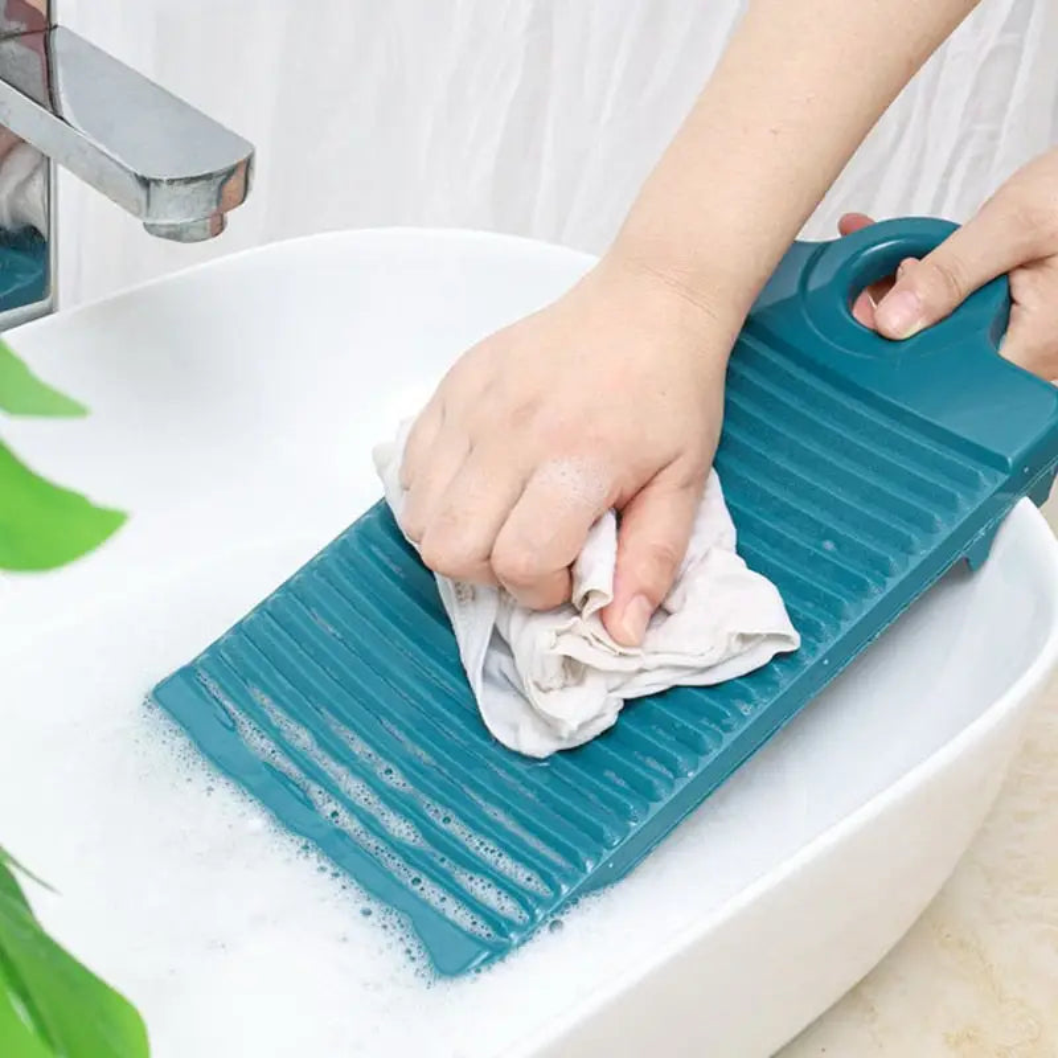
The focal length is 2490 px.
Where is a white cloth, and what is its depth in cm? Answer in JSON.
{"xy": [573, 639], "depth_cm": 100.6}
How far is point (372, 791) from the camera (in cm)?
103.5
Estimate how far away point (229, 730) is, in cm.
106.7
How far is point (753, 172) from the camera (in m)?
1.04
